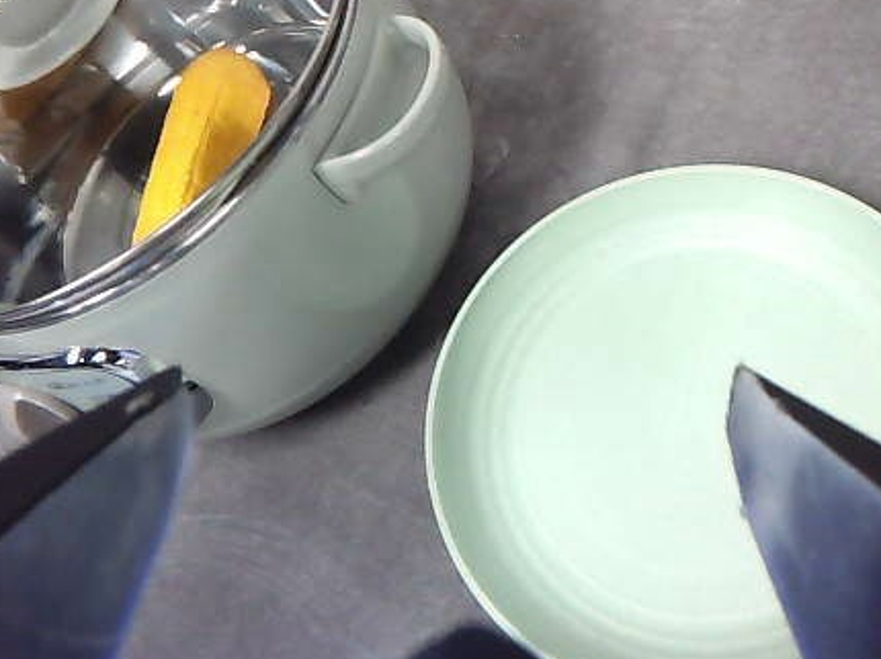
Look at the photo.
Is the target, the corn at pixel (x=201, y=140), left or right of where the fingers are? Left.
